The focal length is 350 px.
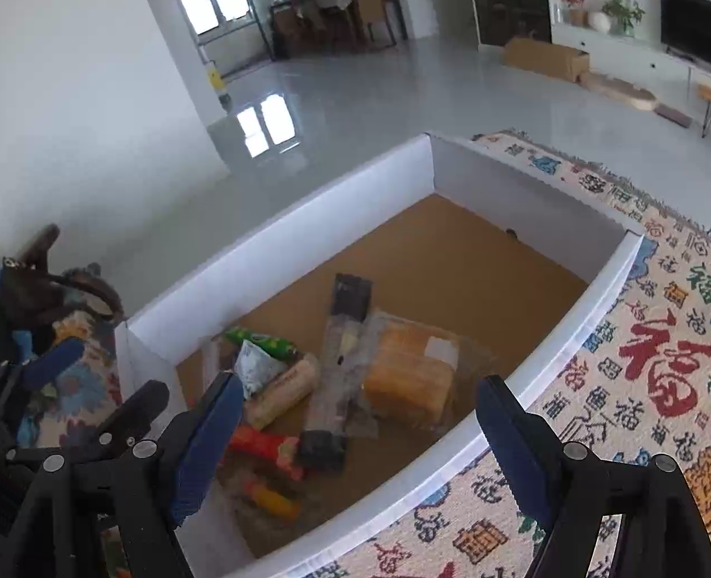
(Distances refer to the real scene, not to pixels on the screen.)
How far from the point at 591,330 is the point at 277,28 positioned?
502.7 cm

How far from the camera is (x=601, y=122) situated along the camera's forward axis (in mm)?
1461

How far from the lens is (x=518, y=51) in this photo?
1.977 metres

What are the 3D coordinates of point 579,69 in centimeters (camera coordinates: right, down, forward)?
(159.3, -155.0, 174.4)

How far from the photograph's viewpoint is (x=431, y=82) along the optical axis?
221.8cm

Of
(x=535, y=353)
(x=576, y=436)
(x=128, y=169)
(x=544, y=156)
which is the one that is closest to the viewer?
(x=535, y=353)

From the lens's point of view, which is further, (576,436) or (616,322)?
(616,322)

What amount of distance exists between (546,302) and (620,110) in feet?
7.157

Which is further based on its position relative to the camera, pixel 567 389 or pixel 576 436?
pixel 567 389

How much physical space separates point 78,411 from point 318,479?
1.867 feet

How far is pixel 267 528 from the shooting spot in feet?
0.835

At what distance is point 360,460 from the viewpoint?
0.933 ft

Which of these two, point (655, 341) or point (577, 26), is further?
point (577, 26)

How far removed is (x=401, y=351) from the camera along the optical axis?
0.278 m

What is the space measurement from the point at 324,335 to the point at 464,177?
0.265m

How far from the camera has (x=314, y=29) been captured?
330.9 centimetres

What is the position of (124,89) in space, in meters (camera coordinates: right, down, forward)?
(-1.111, -0.954, 1.204)

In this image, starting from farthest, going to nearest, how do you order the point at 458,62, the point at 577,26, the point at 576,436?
the point at 458,62
the point at 577,26
the point at 576,436

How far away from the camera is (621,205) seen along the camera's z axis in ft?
1.289

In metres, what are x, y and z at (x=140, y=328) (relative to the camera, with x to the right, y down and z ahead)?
(-0.246, 0.046, 0.346)

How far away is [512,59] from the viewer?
2.068 meters

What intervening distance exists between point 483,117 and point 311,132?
105.7 cm

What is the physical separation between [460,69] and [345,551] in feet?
9.722
